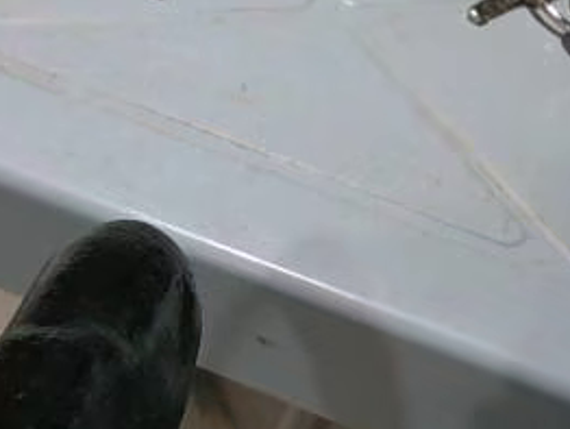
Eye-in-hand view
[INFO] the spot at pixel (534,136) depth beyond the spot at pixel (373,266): 38 millimetres
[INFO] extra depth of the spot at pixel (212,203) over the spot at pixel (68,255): 95 millimetres
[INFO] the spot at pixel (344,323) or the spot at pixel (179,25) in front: the spot at pixel (344,323)
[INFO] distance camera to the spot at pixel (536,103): 230 millimetres
